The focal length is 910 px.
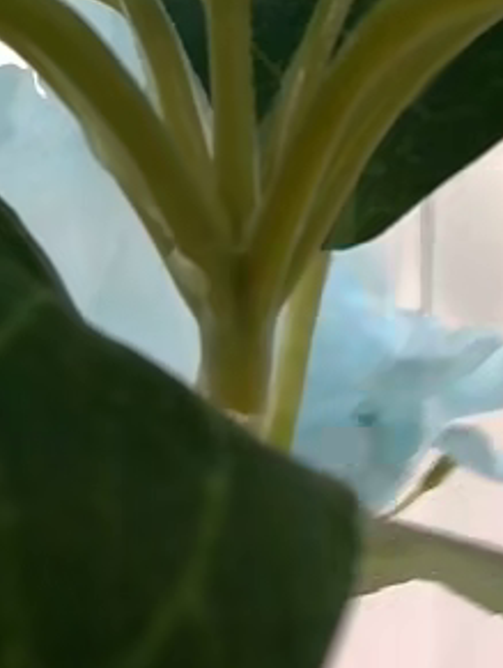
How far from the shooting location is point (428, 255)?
256 mm

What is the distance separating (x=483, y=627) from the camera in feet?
0.857

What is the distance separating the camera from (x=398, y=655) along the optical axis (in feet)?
0.851

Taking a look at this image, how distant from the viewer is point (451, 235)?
10.03 inches

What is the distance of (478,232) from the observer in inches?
10.01

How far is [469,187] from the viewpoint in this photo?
253mm

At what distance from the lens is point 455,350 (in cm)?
25.8
